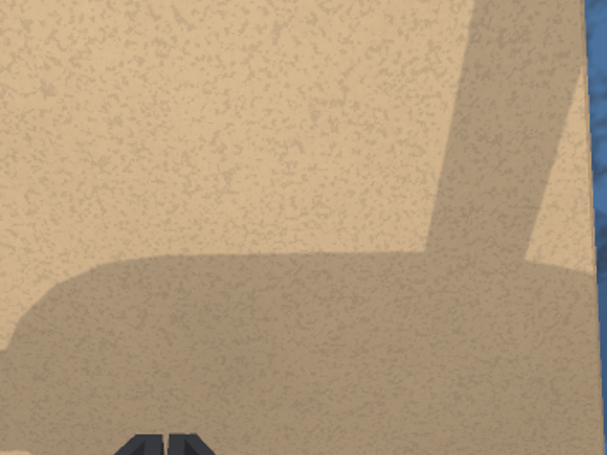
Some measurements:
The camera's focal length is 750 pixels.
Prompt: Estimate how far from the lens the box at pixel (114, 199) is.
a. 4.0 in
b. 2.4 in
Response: a.

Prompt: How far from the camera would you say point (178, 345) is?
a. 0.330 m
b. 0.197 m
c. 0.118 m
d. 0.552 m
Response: c.

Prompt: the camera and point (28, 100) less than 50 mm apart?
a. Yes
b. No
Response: b.

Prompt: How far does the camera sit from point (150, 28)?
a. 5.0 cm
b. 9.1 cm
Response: b.

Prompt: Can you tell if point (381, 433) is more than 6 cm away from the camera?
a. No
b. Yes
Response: b.

